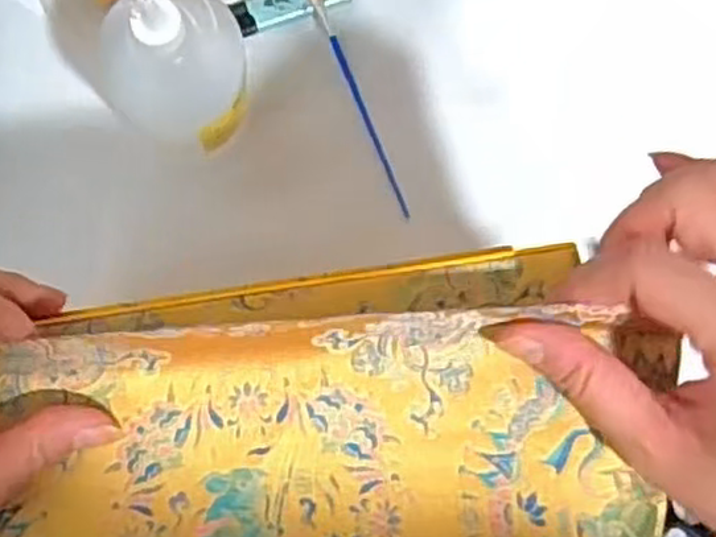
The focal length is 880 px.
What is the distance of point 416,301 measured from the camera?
0.310m

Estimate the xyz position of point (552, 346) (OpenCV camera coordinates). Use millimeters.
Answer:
(62, 25, 293)

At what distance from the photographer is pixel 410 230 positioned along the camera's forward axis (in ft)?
1.838

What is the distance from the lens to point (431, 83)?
21.96 inches

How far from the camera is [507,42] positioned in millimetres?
560

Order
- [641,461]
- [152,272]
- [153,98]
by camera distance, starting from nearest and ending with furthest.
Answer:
[641,461], [153,98], [152,272]

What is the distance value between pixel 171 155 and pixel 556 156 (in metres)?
0.239

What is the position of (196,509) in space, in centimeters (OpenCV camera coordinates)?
(-5.6, 8.3, 30.0)

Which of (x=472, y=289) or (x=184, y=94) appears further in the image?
(x=184, y=94)

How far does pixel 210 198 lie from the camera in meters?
0.545

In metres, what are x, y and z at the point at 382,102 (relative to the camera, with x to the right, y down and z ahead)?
(0.015, -0.105, 0.558)

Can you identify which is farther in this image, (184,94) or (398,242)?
(398,242)

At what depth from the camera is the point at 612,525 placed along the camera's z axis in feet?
1.015

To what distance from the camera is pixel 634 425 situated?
0.289m

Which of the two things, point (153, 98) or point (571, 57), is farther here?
point (571, 57)

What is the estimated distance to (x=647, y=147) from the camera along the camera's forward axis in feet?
1.867

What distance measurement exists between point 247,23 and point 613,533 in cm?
37.7

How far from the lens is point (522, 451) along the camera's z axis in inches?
12.13

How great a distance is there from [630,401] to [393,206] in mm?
288

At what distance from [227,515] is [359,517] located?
45 mm

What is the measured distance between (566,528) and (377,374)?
0.263ft

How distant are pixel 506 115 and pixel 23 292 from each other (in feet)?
1.156

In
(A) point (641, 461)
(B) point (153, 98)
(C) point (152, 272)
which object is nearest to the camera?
(A) point (641, 461)
